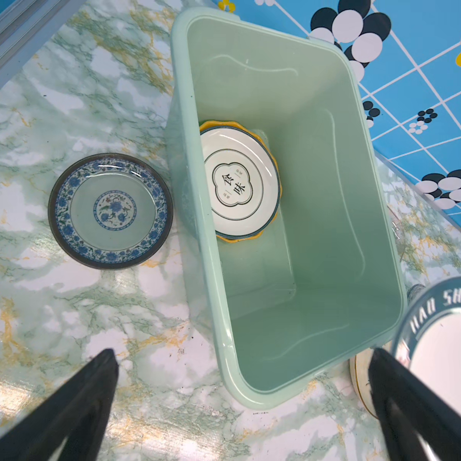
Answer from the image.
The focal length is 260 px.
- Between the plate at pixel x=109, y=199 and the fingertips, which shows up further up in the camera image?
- the plate at pixel x=109, y=199
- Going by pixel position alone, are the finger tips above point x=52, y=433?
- yes
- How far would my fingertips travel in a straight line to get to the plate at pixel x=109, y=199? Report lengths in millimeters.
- 335 millimeters
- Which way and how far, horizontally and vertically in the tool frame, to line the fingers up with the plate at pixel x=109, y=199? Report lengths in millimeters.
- left: 183 millimeters / down: 56 millimeters
